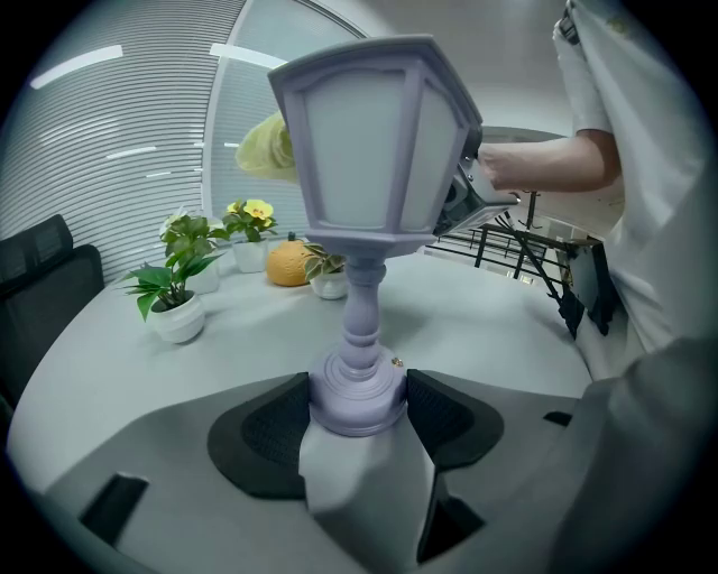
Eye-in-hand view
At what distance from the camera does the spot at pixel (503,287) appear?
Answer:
around 13.0 inches
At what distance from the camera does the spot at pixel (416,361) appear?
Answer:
around 5.6 inches
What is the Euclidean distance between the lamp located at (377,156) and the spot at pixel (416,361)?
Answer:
around 6.0 inches
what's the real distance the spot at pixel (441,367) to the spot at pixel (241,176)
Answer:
around 35.4 inches
